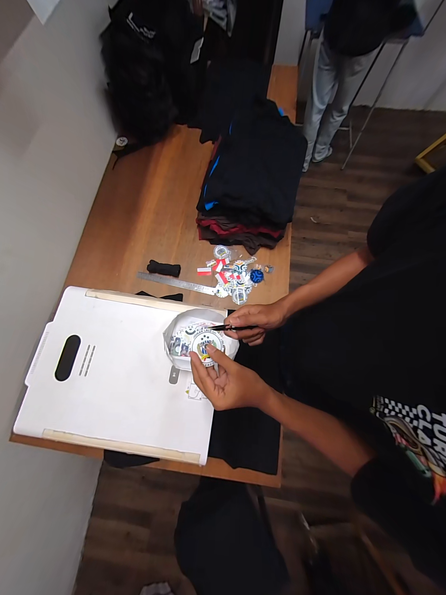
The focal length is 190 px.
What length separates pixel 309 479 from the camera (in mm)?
1261

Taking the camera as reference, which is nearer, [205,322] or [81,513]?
[205,322]

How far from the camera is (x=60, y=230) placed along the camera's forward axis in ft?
2.733

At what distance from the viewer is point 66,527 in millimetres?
1218

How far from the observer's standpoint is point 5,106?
60.2cm

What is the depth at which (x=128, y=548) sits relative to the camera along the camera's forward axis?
1.192 m

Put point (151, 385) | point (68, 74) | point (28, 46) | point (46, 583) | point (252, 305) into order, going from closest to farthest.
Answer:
point (252, 305) → point (151, 385) → point (28, 46) → point (68, 74) → point (46, 583)

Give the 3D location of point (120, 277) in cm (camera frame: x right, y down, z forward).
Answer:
(-41.9, -8.2, 79.7)

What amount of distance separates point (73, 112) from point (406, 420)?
4.335ft

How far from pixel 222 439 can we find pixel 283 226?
0.730 m

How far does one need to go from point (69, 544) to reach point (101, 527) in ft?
0.627

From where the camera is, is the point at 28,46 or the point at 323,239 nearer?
the point at 28,46

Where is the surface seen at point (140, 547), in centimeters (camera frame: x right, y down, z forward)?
(-50.7, 152.4, 119.1)

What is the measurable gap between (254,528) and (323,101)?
8.476 feet

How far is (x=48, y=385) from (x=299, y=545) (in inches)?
62.38

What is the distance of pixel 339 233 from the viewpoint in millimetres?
1742

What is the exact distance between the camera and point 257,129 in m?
0.805

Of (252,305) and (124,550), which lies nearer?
(252,305)

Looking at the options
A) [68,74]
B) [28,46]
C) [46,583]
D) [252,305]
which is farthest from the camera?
[46,583]

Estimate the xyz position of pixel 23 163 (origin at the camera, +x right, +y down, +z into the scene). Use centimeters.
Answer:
(-71.0, -47.5, 69.3)

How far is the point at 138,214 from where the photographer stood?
87.8 cm

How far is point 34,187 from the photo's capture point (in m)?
0.736

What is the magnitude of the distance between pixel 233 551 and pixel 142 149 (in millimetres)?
1836
